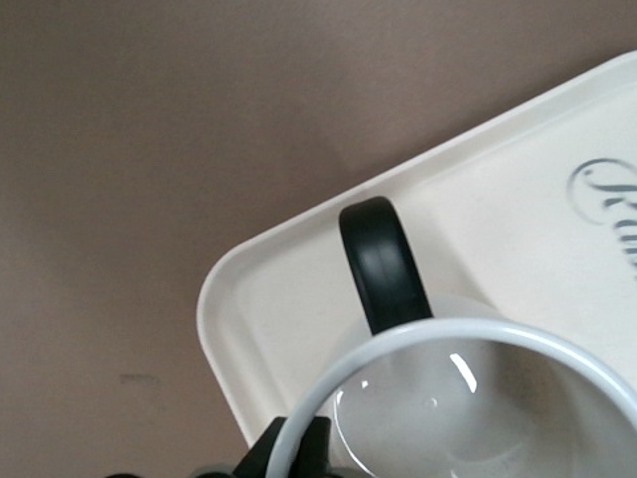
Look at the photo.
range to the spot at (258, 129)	21.9 centimetres
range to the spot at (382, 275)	12.7 centimetres
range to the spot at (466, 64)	20.4 centimetres
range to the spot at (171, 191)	22.7 centimetres
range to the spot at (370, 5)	21.0 centimetres
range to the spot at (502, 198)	19.8 centimetres
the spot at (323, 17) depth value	21.3 centimetres
